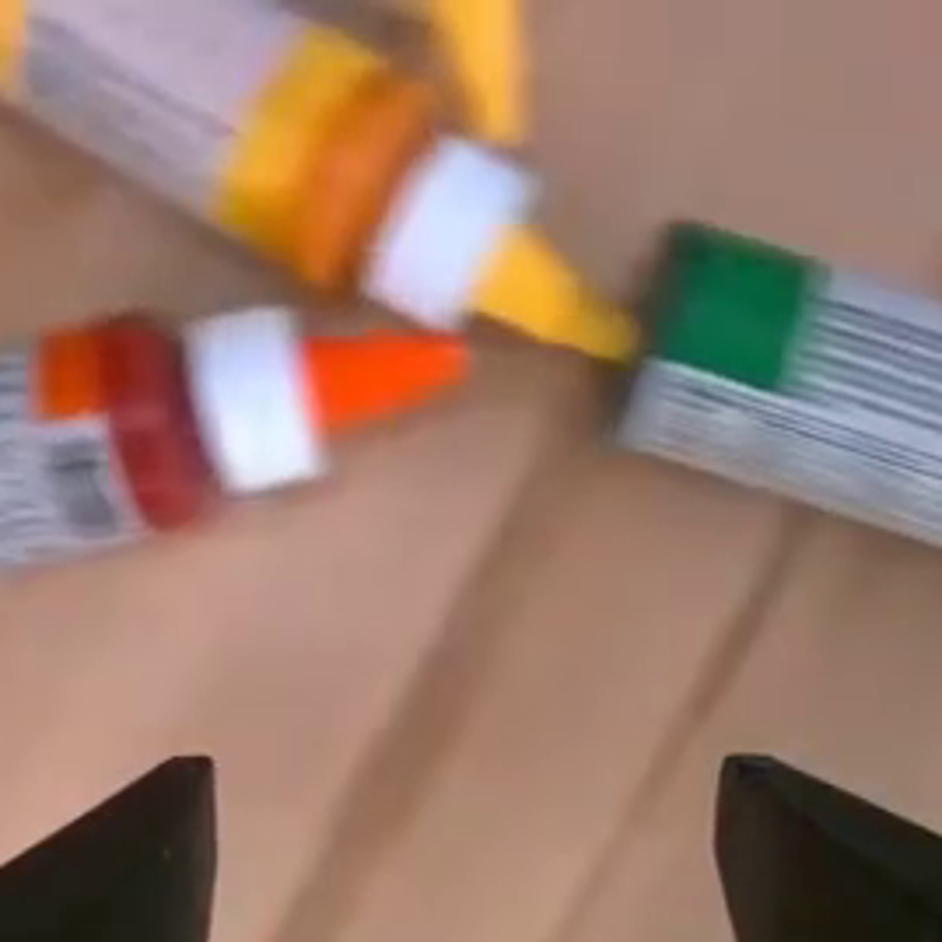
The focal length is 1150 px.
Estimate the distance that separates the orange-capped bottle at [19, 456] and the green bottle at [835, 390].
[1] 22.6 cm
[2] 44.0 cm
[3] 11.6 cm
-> [3]
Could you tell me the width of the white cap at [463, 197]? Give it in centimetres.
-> 1.6 cm.
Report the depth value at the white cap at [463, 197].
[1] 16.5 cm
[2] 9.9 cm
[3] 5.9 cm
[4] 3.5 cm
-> [1]
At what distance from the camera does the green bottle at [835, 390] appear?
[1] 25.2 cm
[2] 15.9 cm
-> [2]
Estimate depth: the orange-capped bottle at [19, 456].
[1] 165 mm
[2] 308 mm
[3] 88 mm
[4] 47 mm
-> [1]
